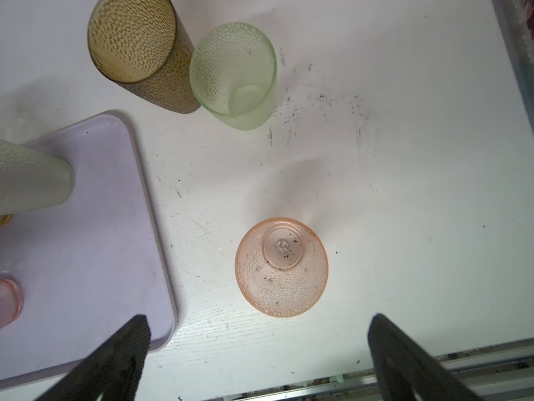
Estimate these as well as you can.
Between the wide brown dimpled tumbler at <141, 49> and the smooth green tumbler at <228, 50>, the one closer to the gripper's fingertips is the smooth green tumbler.
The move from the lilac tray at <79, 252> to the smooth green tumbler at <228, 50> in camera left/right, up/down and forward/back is 7.8 inches right, 7.5 inches up and 3.0 inches back.
